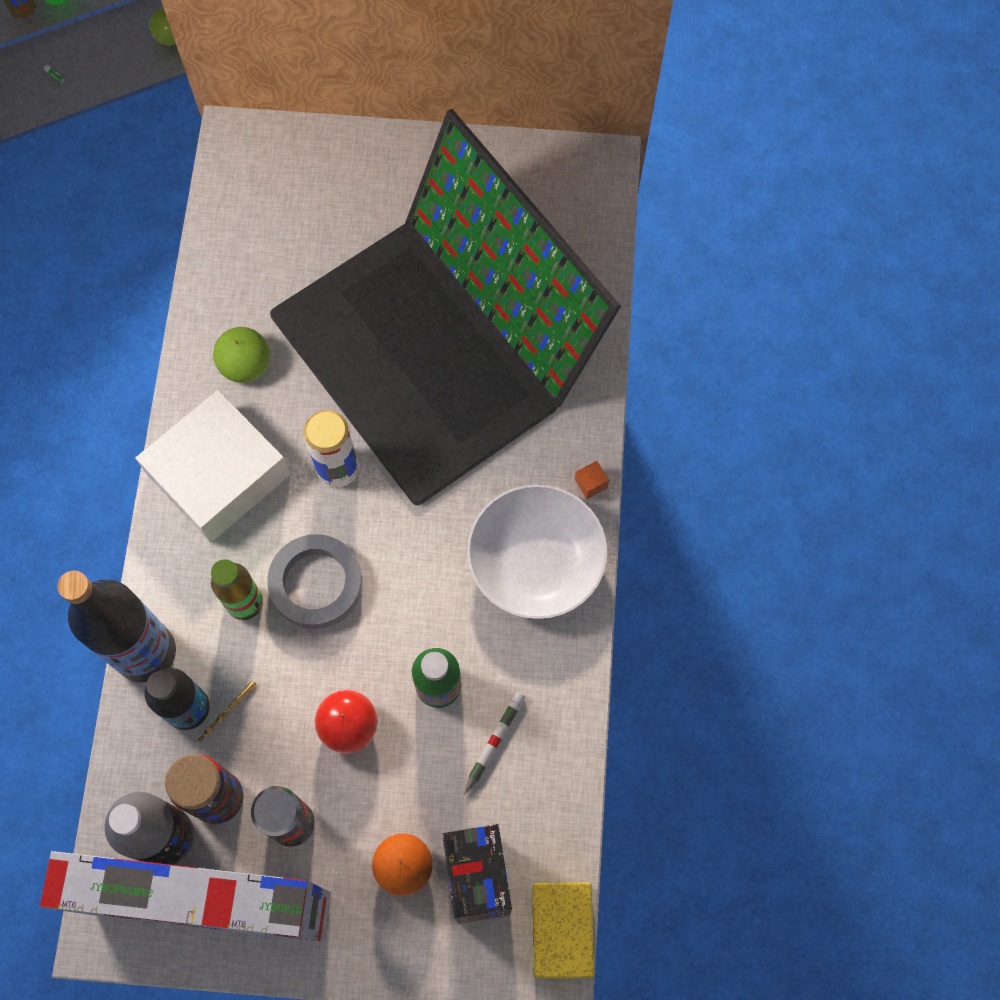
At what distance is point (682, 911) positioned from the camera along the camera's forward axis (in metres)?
2.400

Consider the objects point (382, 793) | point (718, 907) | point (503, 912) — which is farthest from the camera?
point (718, 907)

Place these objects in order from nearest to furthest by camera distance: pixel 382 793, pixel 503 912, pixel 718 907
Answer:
1. pixel 503 912
2. pixel 382 793
3. pixel 718 907

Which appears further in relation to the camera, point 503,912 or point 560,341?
point 560,341

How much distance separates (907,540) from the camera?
261.9cm

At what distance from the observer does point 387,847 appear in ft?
5.079

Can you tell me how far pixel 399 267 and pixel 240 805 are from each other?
71.7 centimetres

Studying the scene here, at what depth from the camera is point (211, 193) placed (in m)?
1.881

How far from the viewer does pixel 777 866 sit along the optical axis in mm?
2425

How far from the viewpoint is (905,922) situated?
7.859 ft

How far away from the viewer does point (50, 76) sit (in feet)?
9.622

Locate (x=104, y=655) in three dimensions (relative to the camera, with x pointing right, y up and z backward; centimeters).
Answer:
(-43.4, -17.1, -152.6)

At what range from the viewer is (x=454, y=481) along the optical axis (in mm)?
1746

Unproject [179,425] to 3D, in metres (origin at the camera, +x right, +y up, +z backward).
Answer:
(-0.393, 0.091, -1.705)

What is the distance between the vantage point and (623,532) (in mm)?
2622

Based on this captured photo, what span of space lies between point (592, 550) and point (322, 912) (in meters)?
0.527

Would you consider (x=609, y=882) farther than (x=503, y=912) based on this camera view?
Yes

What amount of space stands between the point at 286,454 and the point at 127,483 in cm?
99.5

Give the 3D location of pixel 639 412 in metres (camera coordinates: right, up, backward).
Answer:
(0.271, 0.170, -2.702)

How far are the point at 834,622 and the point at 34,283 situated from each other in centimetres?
170.1

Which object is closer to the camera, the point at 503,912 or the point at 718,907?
the point at 503,912

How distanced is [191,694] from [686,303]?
1540 mm

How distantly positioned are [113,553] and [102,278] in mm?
581
